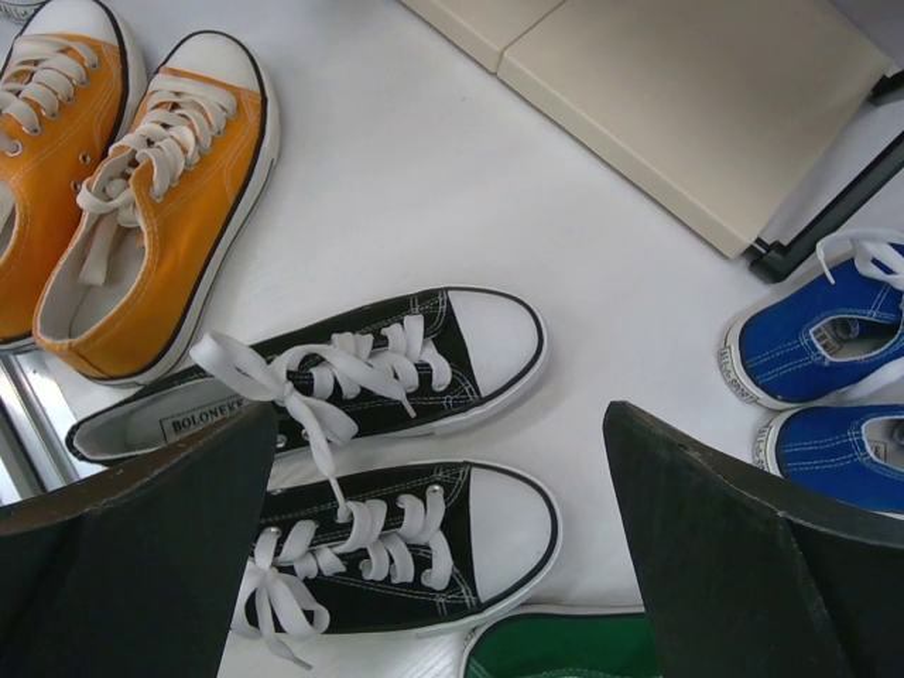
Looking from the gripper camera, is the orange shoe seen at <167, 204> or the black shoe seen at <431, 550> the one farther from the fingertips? the orange shoe
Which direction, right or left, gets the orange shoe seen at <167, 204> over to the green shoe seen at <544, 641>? right
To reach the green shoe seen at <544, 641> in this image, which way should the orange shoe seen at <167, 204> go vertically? down
